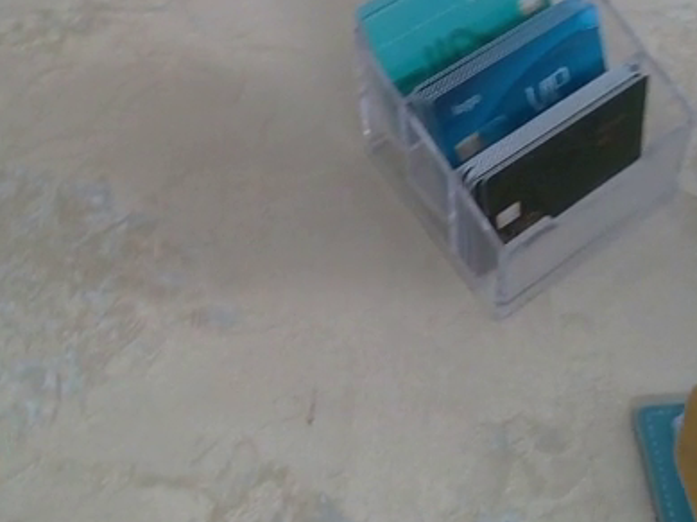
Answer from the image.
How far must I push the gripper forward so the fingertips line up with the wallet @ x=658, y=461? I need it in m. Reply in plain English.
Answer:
Only counting the approach direction, the wallet @ x=658, y=461 is forward of the fingertip plane by 0.119 m.
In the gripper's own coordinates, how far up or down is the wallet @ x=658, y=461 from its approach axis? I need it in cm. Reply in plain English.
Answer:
For the arm to point straight at the wallet @ x=658, y=461, its up/down shift in the gripper's own frame is 14.4 cm down.
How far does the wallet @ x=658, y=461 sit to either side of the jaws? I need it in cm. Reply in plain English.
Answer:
The arm's lateral step to align the jaws with the wallet @ x=658, y=461 is 12.7 cm right.
